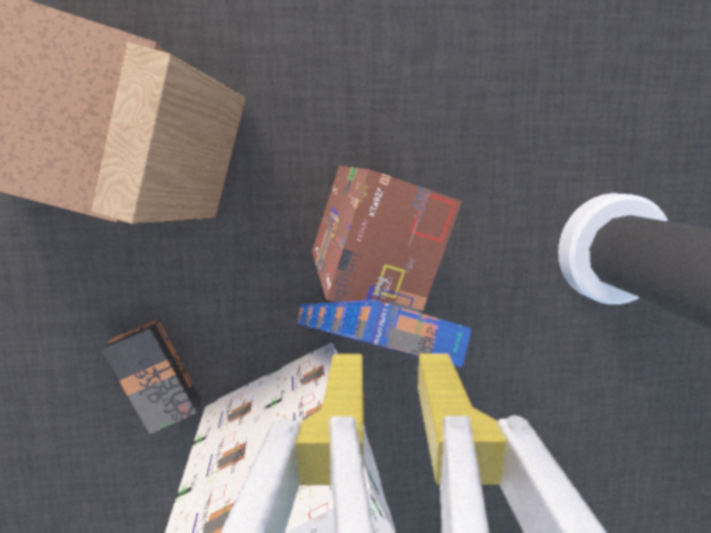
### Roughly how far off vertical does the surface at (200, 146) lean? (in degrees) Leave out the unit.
16

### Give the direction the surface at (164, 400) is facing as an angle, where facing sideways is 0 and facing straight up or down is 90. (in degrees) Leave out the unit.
90

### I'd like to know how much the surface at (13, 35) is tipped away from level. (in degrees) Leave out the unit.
0

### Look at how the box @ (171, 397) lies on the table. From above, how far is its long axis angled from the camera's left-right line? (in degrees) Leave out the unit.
68

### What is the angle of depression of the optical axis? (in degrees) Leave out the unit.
76

